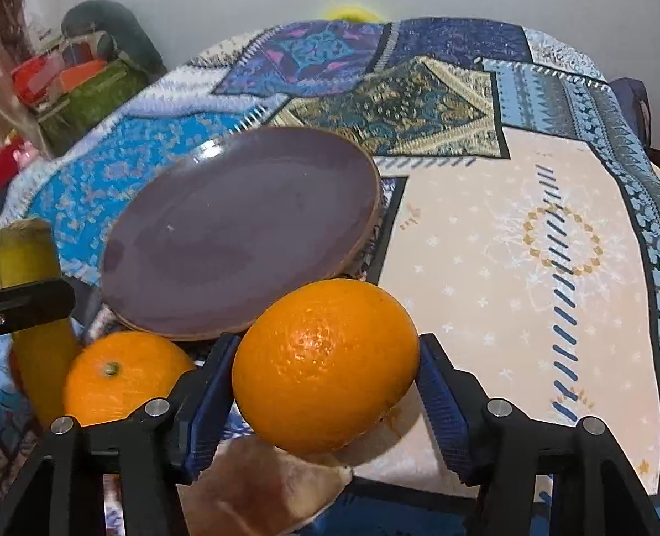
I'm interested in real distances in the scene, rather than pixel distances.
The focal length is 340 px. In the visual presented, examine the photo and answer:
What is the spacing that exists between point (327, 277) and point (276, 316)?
6.0 centimetres

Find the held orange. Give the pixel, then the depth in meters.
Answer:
(324, 367), 0.086 meters

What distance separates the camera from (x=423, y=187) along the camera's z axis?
0.214 metres

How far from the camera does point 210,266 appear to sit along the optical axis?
19.7 cm

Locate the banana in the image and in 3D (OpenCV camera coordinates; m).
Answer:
[47,361], at (-0.119, 0.041, 0.104)

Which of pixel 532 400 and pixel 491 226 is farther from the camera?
pixel 491 226

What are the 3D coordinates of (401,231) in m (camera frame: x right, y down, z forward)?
(0.041, -0.021, 0.193)

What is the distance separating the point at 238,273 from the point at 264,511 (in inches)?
4.92

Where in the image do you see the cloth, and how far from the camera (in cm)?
(529,251), 16.7 cm

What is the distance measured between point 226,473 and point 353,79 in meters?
0.408

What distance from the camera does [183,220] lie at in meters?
0.230

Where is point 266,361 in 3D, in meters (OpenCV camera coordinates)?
(-0.017, 0.026, 0.091)

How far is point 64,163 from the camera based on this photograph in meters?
0.309

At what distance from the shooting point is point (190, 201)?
0.792 feet

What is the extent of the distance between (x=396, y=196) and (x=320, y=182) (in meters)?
0.051

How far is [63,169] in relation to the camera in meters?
0.299

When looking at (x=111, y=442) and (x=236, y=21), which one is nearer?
(x=111, y=442)

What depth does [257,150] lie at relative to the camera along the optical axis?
25.8cm

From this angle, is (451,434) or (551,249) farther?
(551,249)

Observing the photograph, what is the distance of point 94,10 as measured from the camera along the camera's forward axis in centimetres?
88.8

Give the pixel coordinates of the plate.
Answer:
[247,229]
